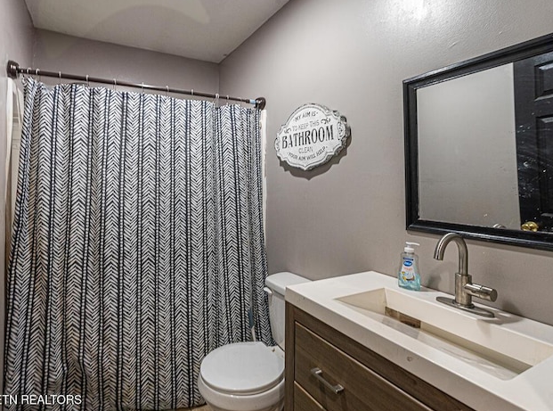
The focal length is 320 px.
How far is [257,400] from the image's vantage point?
1.40 m

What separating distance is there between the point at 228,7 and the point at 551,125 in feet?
6.06

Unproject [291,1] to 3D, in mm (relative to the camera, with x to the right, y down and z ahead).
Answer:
(91, -1224, 1948)

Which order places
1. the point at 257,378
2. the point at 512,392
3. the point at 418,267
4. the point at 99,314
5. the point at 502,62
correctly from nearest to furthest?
the point at 512,392 → the point at 502,62 → the point at 418,267 → the point at 257,378 → the point at 99,314

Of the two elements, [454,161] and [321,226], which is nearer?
[454,161]

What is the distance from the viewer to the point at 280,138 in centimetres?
204

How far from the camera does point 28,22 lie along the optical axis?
2.06 meters

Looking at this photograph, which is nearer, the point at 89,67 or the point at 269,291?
the point at 269,291

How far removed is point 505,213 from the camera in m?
1.01

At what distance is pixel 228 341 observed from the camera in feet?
6.73

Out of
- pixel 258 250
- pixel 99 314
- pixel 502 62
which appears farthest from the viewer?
pixel 258 250

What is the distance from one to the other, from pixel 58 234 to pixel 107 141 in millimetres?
553

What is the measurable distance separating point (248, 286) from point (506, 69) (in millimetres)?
1723

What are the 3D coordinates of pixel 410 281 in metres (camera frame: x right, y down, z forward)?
(0.50, 0.28, 1.20)

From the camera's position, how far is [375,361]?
2.71 feet

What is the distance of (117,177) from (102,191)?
11cm

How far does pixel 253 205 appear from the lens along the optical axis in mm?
2181

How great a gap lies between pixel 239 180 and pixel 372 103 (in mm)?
997

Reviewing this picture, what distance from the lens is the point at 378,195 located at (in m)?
1.43

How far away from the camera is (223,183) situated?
6.77 feet

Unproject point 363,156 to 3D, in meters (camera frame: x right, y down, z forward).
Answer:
(0.40, -0.23, 1.50)

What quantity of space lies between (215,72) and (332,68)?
5.19ft

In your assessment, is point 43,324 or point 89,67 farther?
point 89,67
